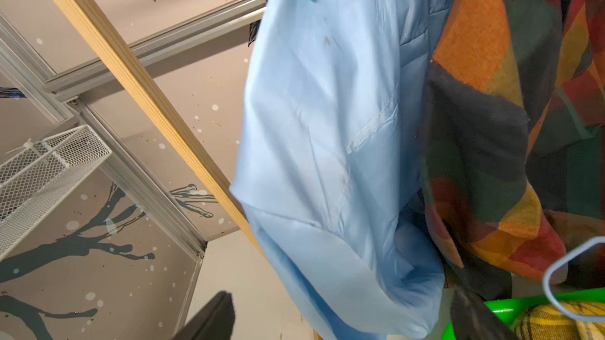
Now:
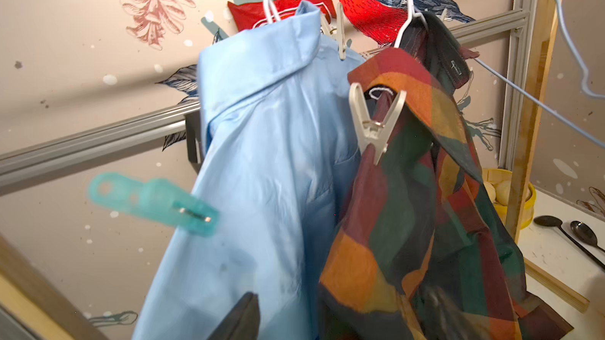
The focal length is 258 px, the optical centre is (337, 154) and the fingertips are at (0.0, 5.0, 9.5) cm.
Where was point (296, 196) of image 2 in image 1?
[396, 9]
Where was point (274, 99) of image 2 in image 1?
out of view
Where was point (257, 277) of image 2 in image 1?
[356, 76]
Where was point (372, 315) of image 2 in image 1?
[494, 99]
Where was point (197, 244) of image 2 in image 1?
[302, 3]
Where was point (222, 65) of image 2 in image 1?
out of view
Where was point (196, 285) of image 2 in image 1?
[304, 41]
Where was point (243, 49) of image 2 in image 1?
out of view
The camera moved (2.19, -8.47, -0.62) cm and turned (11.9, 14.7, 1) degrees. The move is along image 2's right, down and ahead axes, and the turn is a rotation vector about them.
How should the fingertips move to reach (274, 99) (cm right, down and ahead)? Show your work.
In image 1: out of view, so can't triangulate
Depth by eye ≈ 17.9 cm
Right of the camera ≈ -4.4 cm
Down from the camera ≈ -3.6 cm
From the fingertips = (right, down, depth) − fingertips = (-4.4, -3.6, 17.9) − (0.0, 5.0, 9.5) = (-4.4, -8.6, 8.4) cm
If I closed now, would that point be between the fingertips? no
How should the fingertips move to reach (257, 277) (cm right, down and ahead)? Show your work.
In image 1: (356, 76)
Lens distortion: small, but non-square pixels can throw off triangulation
Depth by eye ≈ 16.5 cm
Right of the camera ≈ -5.1 cm
Down from the camera ≈ 7.4 cm
From the fingertips = (right, down, depth) − fingertips = (-5.1, 7.4, 16.5) − (0.0, 5.0, 9.5) = (-5.1, 2.4, 7.0) cm
If I closed now, would that point be between the fingertips? no
